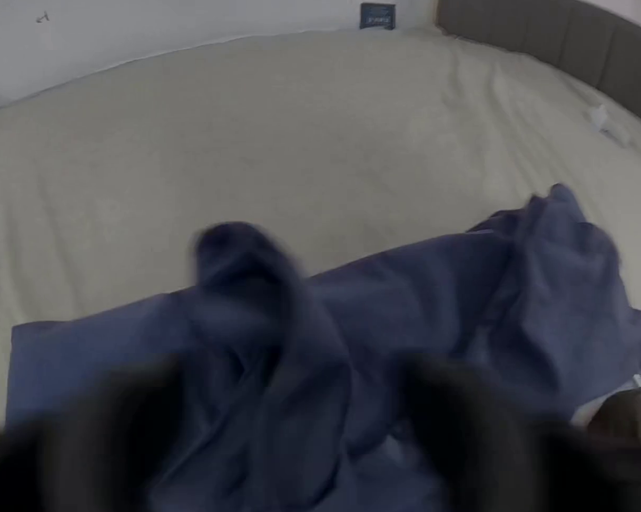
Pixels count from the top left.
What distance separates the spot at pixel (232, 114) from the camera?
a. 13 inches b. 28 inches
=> a
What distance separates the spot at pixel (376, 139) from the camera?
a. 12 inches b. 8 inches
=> a
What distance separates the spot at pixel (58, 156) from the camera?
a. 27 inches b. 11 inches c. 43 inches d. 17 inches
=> b
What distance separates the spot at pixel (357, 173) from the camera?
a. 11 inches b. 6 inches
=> a
